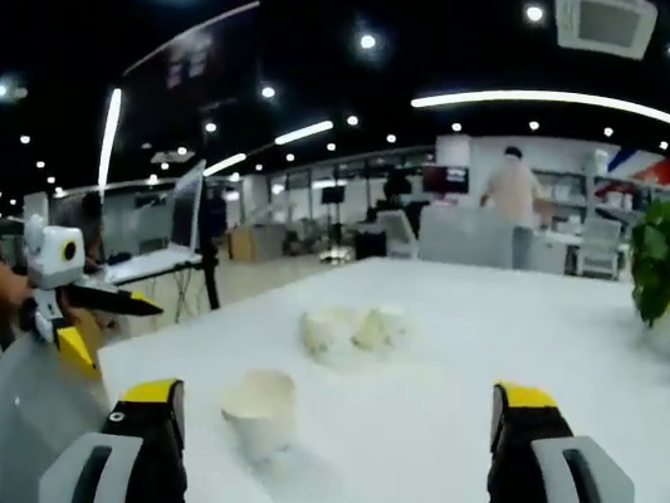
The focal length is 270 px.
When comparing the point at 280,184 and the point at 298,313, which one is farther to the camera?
the point at 280,184

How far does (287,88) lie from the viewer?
322.9 centimetres

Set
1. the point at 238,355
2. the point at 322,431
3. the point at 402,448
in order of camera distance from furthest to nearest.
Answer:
the point at 238,355
the point at 322,431
the point at 402,448

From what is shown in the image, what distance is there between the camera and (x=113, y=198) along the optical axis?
4.74 m

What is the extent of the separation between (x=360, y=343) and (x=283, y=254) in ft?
18.66

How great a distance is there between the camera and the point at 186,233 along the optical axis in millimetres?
628

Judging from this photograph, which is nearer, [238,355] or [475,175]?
[238,355]

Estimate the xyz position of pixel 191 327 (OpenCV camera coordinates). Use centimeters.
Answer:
(-34.0, 17.6, 54.8)

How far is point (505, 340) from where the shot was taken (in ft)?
1.36

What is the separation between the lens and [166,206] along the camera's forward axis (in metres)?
5.73

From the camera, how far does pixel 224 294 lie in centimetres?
350.0

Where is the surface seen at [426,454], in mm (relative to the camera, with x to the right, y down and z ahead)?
(95, 206, 202)

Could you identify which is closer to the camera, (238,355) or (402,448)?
(402,448)

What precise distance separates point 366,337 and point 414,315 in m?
0.21

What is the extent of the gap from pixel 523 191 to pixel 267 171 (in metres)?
5.22

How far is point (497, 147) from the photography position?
425.5 centimetres

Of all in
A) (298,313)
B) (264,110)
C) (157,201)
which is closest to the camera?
(298,313)

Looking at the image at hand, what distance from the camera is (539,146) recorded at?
11.896ft

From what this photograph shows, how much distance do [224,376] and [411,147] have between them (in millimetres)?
5877

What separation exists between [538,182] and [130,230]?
7535mm

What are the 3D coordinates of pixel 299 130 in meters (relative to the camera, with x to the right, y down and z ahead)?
(-0.644, -2.255, 4.552)

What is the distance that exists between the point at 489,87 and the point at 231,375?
4180mm

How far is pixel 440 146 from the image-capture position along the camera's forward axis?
4.95 metres
